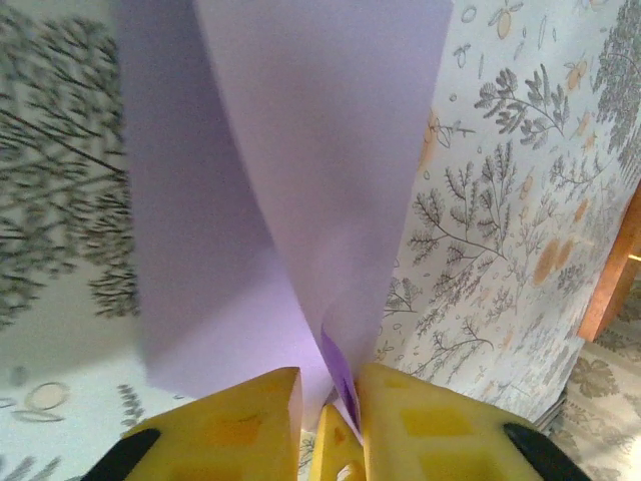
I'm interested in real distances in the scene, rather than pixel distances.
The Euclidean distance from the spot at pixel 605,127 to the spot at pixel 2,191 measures 34.1 cm.
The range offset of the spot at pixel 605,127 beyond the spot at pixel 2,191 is 20.9 cm.
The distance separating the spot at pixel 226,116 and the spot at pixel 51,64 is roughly 3.4 cm.
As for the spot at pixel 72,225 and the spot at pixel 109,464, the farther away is the spot at pixel 72,225.
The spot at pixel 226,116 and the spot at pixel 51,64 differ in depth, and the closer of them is the spot at pixel 51,64.
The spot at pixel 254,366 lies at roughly 12.6 cm from the camera.
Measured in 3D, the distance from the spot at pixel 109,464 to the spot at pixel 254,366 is 7.2 cm.
